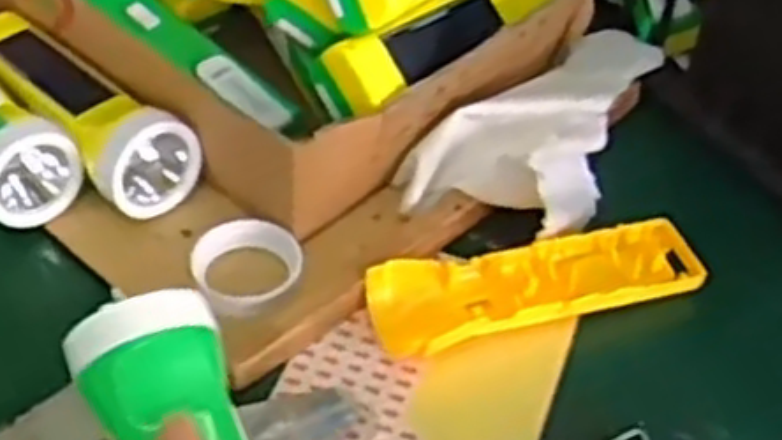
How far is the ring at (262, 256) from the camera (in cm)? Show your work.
Edge pixels: (189, 266), (305, 266)
Real size: about 5.6 cm
Size in the image = 305 - 189 = 116 px
Focal length: about 1160 px
Distance from the camera = focal length * real size / size in the image = 1160 * 5.6 / 116 = 56.0 cm
